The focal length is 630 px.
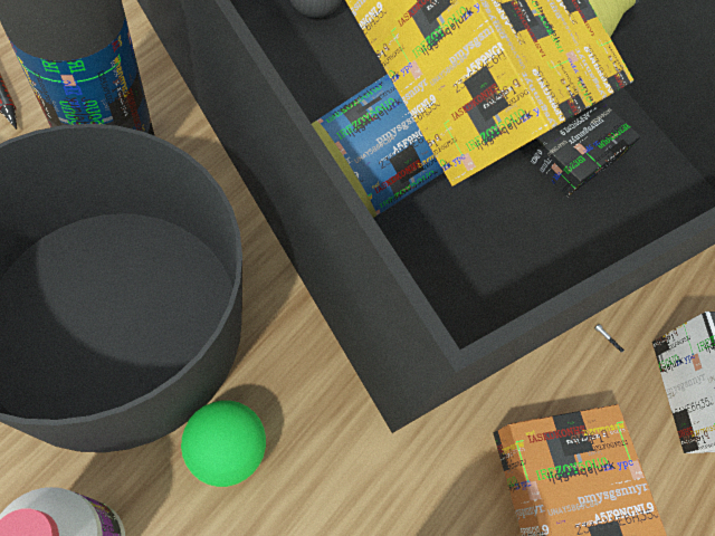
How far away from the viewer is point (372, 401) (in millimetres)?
483

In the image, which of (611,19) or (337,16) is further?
(337,16)

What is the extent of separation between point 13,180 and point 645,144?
21.83 inches

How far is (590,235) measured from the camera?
57.1 centimetres

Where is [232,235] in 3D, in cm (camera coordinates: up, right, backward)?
(2.2, -8.2, -41.4)

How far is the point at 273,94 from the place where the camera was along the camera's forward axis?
0.38 metres

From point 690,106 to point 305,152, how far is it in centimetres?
41.0

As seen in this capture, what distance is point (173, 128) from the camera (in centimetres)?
56.1

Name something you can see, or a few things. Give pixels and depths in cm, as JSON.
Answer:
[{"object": "ball", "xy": [223, 443], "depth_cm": 40.0}, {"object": "pot", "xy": [69, 283], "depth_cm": 48.4}, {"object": "box", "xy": [581, 146], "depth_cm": 57.6}]

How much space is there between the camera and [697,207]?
60.1 centimetres

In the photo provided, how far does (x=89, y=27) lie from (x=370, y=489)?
359 millimetres

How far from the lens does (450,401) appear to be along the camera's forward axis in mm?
492

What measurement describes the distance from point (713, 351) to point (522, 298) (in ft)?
0.46

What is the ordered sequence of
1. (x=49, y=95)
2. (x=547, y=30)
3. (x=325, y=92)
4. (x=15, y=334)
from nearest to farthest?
(x=547, y=30) < (x=49, y=95) < (x=15, y=334) < (x=325, y=92)

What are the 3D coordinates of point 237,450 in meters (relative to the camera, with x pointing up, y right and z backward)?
(-0.117, -0.077, -0.402)

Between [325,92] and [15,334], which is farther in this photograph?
[325,92]

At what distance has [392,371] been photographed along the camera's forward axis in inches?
16.15

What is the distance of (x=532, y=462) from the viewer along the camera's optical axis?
444mm
